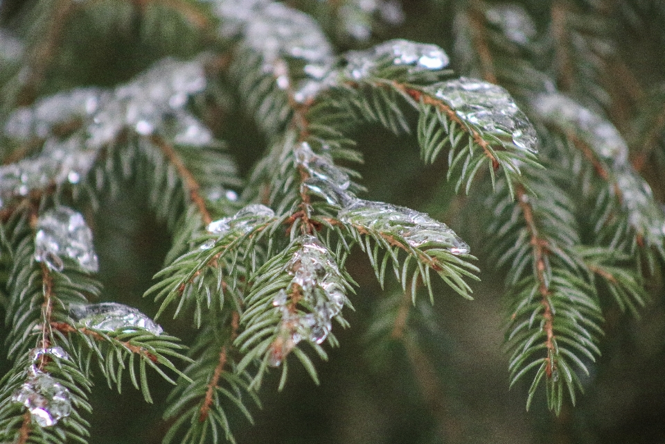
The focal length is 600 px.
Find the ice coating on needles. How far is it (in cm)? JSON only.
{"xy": [312, 294], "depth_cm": 21.3}
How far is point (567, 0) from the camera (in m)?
0.383
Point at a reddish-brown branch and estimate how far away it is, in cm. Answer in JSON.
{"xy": [540, 272], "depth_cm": 26.7}
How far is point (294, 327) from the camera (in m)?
0.202
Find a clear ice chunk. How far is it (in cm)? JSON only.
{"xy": [402, 224], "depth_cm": 23.4}
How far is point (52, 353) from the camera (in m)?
0.229
